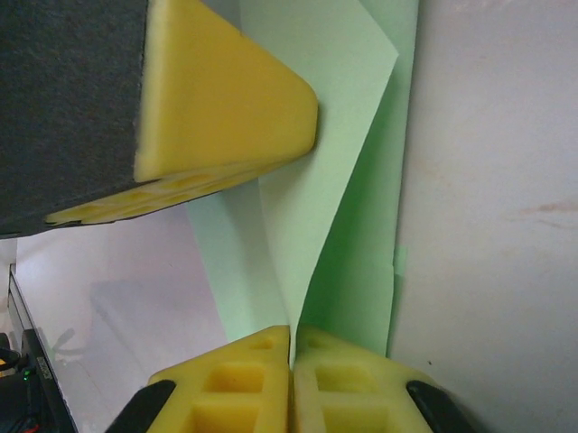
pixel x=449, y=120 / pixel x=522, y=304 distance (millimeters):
37
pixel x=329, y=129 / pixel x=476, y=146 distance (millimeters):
33
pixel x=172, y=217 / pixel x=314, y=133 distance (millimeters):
97
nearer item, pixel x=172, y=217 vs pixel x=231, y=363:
pixel x=231, y=363
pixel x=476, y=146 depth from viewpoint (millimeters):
68
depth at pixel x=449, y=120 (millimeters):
71
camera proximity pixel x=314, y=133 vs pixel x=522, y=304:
pixel x=522, y=304
